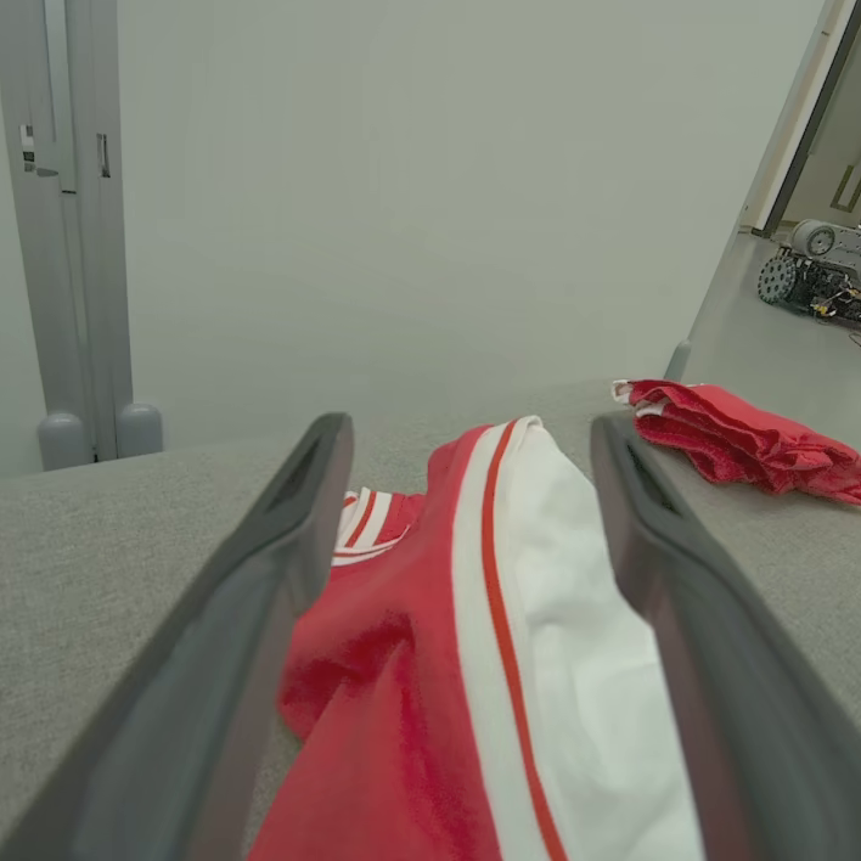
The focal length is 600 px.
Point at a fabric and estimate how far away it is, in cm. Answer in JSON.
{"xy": [742, 443], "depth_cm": 41.7}
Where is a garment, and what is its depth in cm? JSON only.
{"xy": [477, 713], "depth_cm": 12.7}
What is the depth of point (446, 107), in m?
0.639
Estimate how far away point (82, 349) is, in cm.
56.2
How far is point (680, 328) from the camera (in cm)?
111.5
